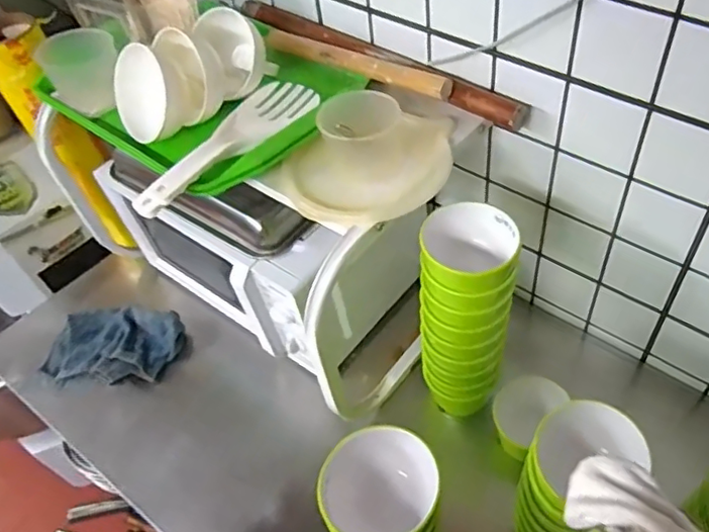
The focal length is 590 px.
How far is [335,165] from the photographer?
68.5cm

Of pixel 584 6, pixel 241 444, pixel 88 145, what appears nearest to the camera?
pixel 584 6

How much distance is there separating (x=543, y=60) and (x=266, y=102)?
36.1cm

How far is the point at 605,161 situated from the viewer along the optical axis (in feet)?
2.316

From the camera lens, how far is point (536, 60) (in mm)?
680

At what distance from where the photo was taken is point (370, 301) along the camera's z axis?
97.2 centimetres

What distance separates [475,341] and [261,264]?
0.300 metres

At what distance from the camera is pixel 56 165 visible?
1046 mm

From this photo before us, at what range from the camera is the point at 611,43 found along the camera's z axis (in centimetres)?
60.5

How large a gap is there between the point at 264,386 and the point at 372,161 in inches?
17.90

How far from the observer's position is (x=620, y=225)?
748 mm

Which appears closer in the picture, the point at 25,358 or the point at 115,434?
the point at 115,434

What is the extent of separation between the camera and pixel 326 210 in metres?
0.671

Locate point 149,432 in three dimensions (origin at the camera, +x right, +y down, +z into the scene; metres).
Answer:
(-0.301, 0.253, 0.955)

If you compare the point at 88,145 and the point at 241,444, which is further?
the point at 88,145

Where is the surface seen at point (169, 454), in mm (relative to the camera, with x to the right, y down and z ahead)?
(-266, 279, 925)

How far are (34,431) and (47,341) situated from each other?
0.381 meters

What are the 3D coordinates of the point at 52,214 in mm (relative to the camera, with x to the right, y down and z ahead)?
(-534, -92, 1166)

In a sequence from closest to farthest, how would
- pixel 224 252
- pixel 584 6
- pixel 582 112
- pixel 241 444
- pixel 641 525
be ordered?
pixel 641 525 → pixel 584 6 → pixel 582 112 → pixel 224 252 → pixel 241 444

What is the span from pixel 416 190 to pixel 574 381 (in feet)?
1.817

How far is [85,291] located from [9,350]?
0.486 feet

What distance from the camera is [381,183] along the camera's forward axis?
69.0 centimetres
